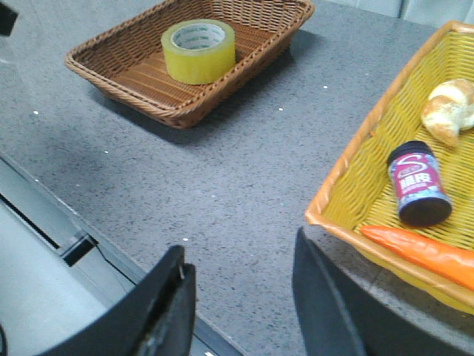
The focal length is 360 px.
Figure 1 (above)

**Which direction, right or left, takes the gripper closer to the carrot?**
right

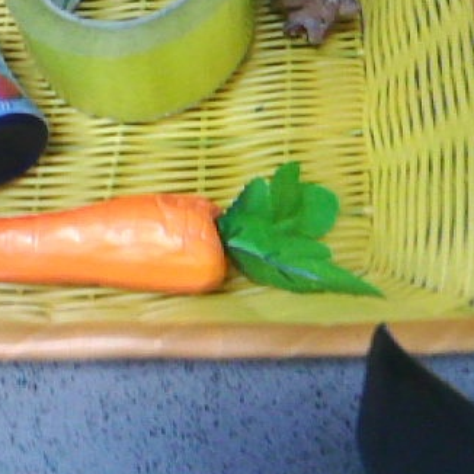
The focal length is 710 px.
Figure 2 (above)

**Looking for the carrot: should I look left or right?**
left

